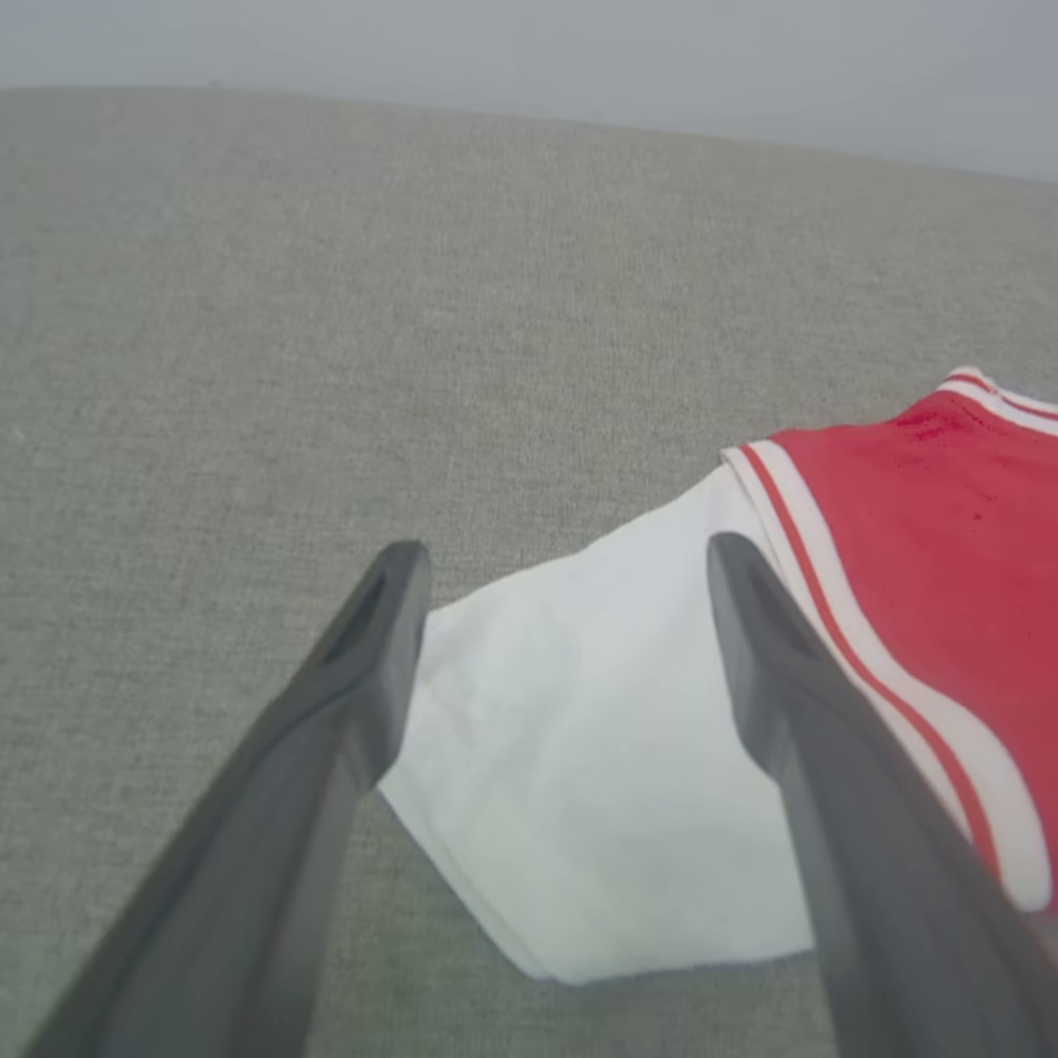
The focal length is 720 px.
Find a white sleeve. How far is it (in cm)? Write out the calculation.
Location: (579, 791)
Edge pixels: (559, 560), (610, 976)
Size in pixels = √((610 − 559)² + (976 − 560)²) = 419 px
True size ≈ 9.2 cm
Distance from the camera = focal length × true size / size in pixels = 720 × 9.2 / 419 = 15.8 cm
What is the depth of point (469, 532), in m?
0.193
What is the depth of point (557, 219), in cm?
29.5
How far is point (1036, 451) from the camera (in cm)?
22.5
